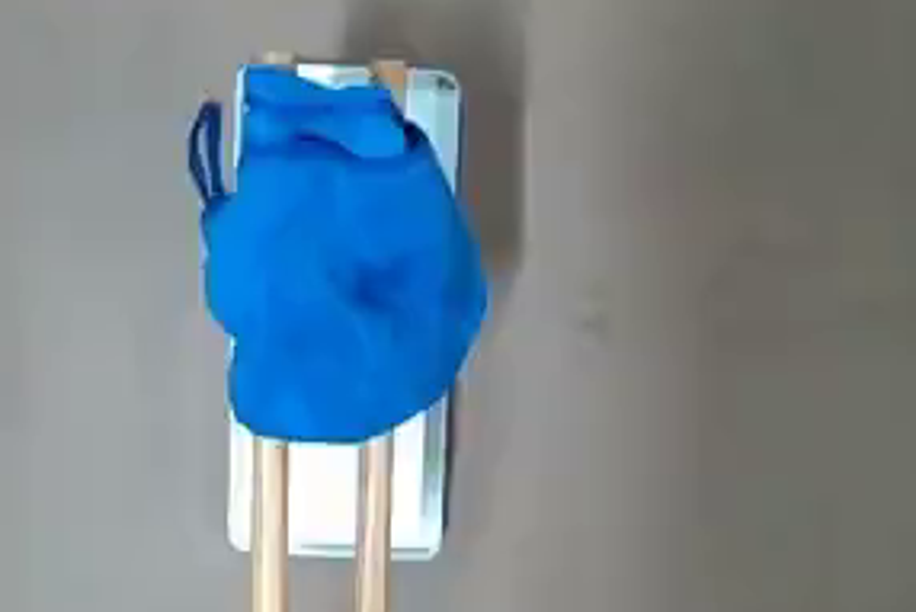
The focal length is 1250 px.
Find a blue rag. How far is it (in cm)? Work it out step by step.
Pixel: (341, 277)
Opposite edges: (295, 74), (380, 433)
Size in pixels = √((380 - 295)² + (433 - 74)²) = 369 px
Real size ≈ 13.6 cm
Distance = focal length · real size / size in pixels = 1250 · 13.6 / 369 = 46.1 cm
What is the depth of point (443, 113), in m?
0.593
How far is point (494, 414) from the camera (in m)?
0.620
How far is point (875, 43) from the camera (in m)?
0.600
